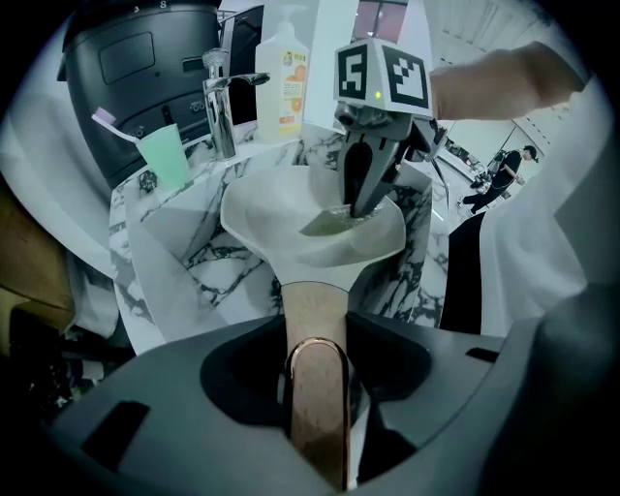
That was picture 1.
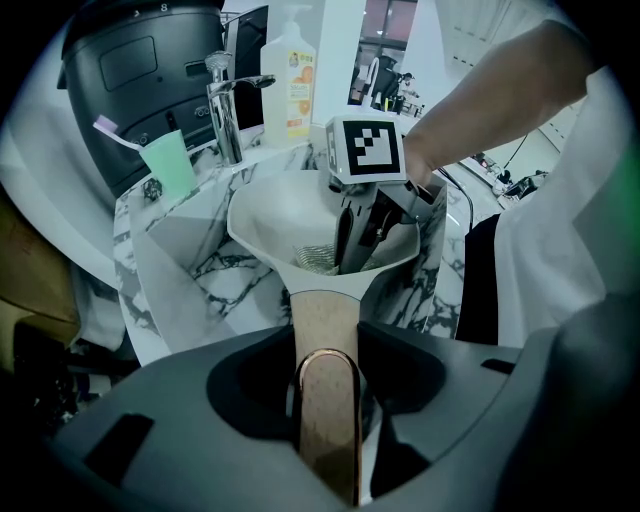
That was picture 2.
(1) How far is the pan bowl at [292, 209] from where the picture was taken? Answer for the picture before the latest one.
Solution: Around 343 millimetres
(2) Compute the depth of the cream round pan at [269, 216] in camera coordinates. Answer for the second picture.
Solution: Around 299 millimetres
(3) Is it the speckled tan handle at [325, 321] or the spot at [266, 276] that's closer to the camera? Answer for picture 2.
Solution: The speckled tan handle at [325, 321]
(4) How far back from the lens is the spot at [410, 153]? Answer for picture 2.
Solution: Around 141 millimetres
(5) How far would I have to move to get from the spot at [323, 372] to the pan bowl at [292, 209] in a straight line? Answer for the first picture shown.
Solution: Around 328 millimetres
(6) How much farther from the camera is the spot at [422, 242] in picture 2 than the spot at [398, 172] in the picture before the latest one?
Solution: 56 millimetres
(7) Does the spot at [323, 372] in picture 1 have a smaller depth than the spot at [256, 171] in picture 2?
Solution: Yes
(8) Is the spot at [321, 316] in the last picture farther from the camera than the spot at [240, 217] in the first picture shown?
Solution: No
